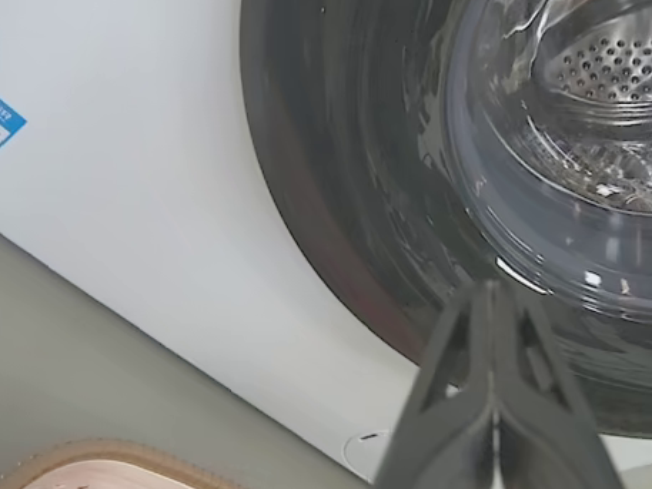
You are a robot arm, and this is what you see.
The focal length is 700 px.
<question>what is distance between pixel x=176, y=103 and pixel x=150, y=260
Options: 69 mm | 141 mm</question>
<answer>141 mm</answer>
<question>What is the distance between the camera and pixel x=635, y=168?
Options: 240 mm | 403 mm | 143 mm | 676 mm</question>
<answer>403 mm</answer>
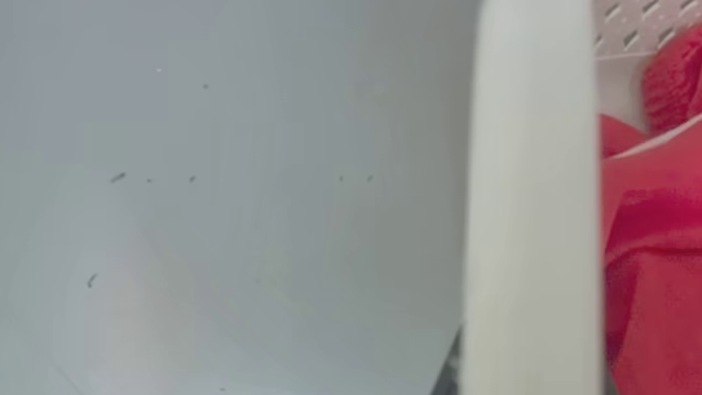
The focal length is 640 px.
<question>what is distance between pixel x=316, y=8 and pixel x=257, y=57
Use millimeters.</question>
<answer>23 mm</answer>
<question>What is the distance between the camera and pixel x=316, y=8?
Options: 58 mm | 31 mm | 109 mm | 204 mm</question>
<answer>204 mm</answer>
